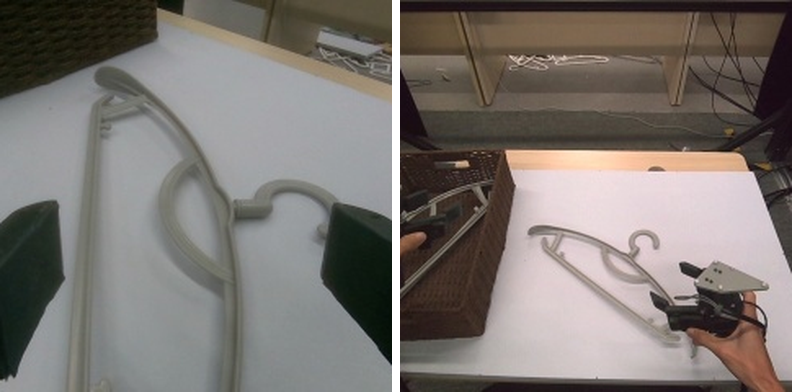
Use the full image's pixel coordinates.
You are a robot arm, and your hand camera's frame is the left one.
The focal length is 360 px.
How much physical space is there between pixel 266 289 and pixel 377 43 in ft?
7.709

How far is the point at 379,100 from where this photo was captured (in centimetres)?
40.5

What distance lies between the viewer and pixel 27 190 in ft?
0.862

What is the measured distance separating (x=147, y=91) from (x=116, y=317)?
0.761 ft

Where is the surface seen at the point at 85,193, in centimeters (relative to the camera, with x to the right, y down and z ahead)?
(-8.4, -0.2, 26.3)

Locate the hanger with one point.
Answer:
(89, 227)

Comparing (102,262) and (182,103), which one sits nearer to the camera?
(102,262)

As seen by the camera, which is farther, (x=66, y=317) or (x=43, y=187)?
(x=43, y=187)

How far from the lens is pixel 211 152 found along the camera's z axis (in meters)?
0.315

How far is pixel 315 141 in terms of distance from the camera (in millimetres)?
340

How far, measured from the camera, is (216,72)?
43.1 cm

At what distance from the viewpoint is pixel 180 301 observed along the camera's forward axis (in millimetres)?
209

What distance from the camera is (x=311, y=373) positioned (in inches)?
7.38

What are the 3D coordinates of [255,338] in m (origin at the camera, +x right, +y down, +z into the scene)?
(0.032, 0.078, 0.197)

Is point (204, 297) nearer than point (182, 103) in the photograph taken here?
Yes

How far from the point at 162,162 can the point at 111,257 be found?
10.3 centimetres

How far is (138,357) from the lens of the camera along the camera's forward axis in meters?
0.183

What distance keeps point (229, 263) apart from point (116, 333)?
0.261 ft
